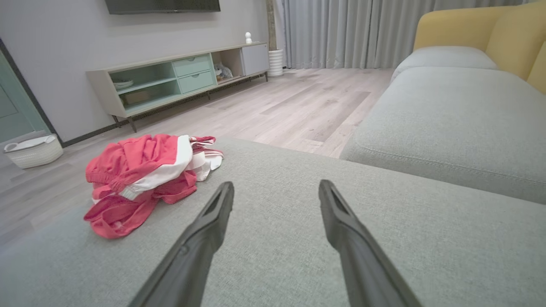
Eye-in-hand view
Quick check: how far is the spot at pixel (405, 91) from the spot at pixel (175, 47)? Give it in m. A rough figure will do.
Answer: 2.3m.
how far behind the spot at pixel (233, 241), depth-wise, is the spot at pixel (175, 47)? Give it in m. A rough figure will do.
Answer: 1.9m.
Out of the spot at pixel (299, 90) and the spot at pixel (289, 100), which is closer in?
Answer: The spot at pixel (289, 100).
